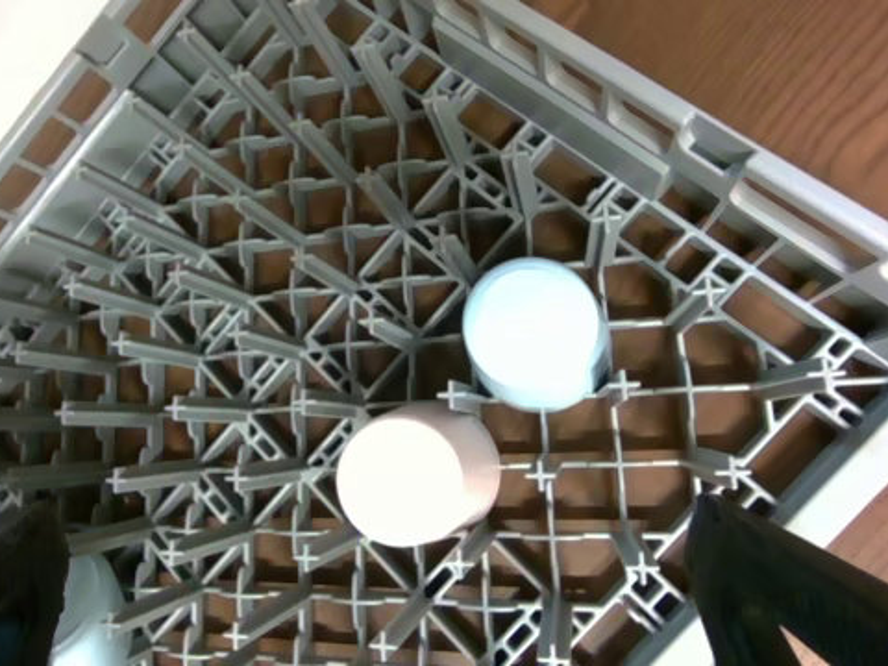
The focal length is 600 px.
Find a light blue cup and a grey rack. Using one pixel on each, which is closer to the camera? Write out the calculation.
Light blue cup: at (537, 330), depth ≈ 25.5 cm
Grey rack: at (298, 193), depth ≈ 40.8 cm
Depths: 25.5 < 40.8
Closer to the camera: light blue cup
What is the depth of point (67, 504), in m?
0.427
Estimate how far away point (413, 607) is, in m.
0.329
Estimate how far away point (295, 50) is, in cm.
42.1
